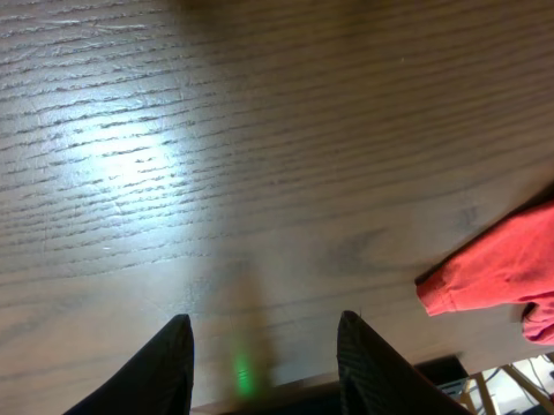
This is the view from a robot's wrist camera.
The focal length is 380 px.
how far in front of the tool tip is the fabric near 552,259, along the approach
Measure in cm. 13.2 centimetres
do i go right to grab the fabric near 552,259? Yes
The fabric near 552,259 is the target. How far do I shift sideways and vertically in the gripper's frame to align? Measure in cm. 18.5 centimetres to the right / 6.0 centimetres down
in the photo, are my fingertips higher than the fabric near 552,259 No
